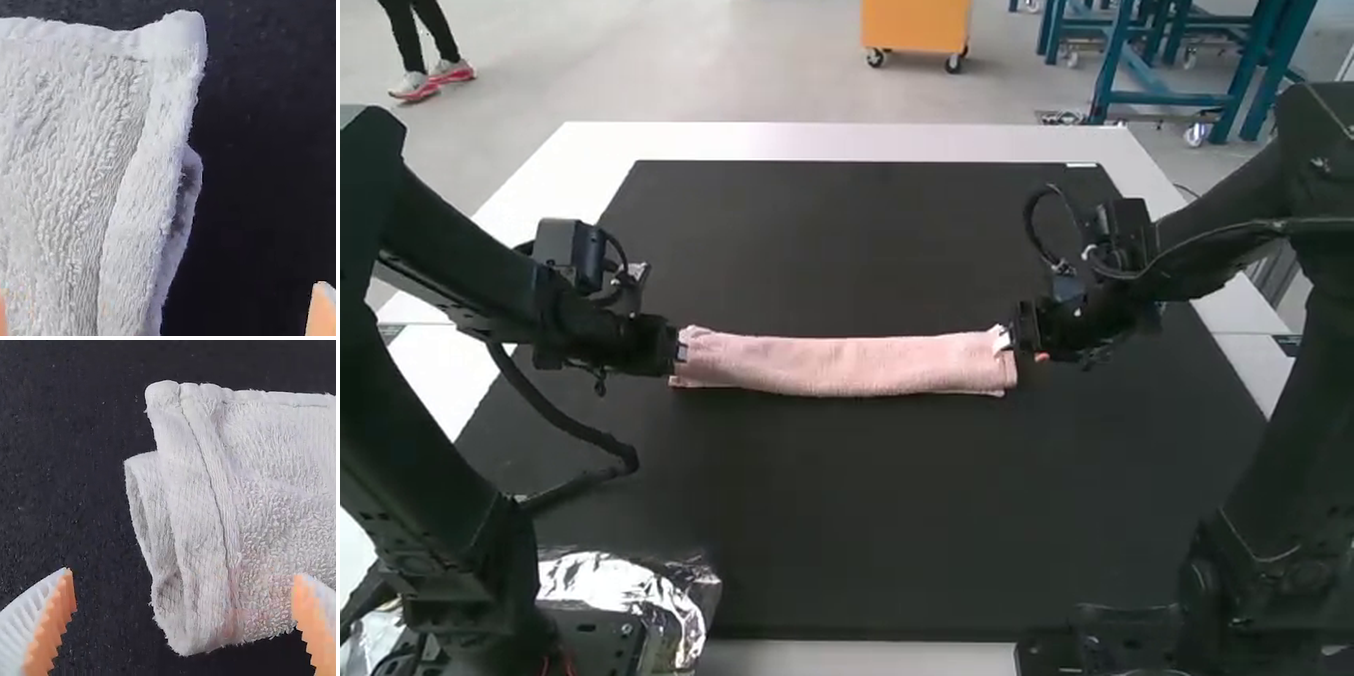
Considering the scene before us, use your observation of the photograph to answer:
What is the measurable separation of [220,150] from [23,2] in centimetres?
8.6

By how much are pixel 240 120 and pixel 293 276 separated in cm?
4.4

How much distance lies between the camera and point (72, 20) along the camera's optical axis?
0.572 feet

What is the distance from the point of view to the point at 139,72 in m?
0.13

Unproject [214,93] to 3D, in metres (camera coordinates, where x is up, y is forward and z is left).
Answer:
(0.021, 0.158, -0.013)

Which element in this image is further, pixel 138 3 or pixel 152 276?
pixel 138 3

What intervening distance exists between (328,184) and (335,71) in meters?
0.03

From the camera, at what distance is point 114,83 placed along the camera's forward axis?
0.13m

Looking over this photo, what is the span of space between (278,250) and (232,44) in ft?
0.20

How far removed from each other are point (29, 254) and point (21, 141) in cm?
2.9

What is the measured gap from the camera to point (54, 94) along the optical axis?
0.14 metres

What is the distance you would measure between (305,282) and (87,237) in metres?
0.06

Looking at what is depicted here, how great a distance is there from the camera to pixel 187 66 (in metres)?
0.12

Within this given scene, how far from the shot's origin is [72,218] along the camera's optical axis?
0.430 ft

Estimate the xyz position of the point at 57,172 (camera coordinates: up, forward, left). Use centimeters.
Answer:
(-0.1, 13.4, 2.6)

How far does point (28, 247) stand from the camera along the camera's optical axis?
5.37 inches

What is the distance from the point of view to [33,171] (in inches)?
5.44

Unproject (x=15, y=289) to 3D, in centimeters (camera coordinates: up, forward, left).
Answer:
(-3.0, 13.7, 3.8)

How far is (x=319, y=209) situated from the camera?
14.5 cm

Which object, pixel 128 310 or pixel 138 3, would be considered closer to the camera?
pixel 128 310
